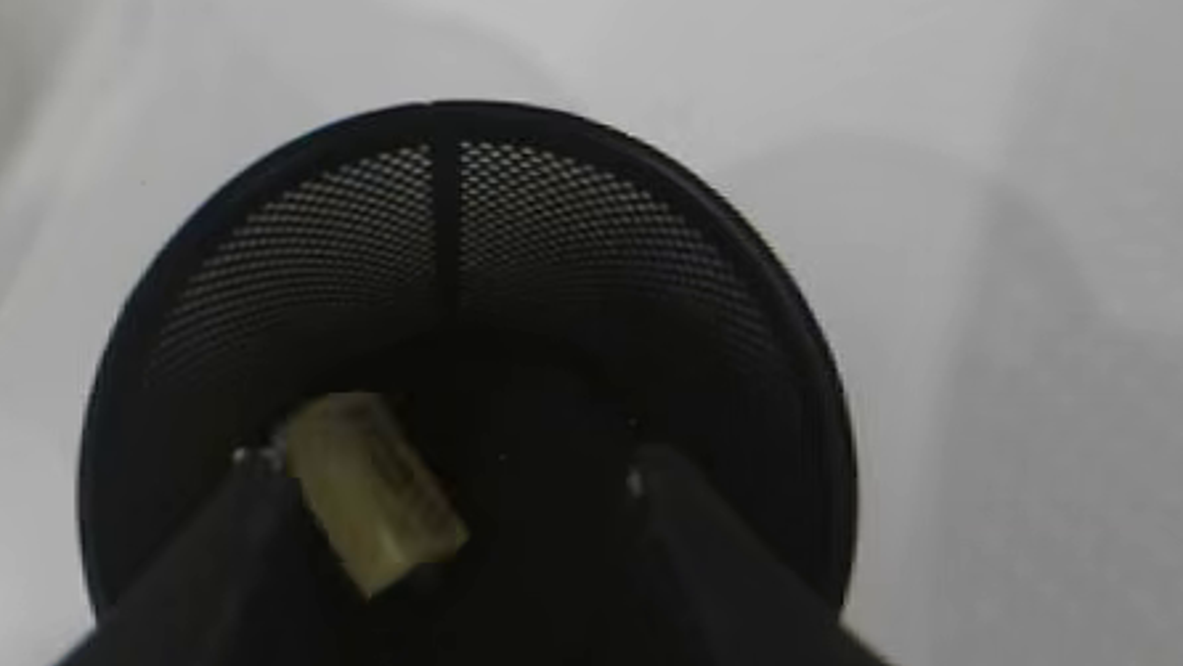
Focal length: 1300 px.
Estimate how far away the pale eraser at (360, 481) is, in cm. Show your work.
True size ≈ 3.4 cm
Edge pixels: (306, 403), (420, 566)
Size in the image = √((420 - 306)² + (566 - 403)²) = 199 px
Depth = focal length × true size / size in the image = 1300 × 3.4 / 199 = 22.2 cm
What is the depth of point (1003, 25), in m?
0.261
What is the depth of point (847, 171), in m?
0.251
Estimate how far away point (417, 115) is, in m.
0.153
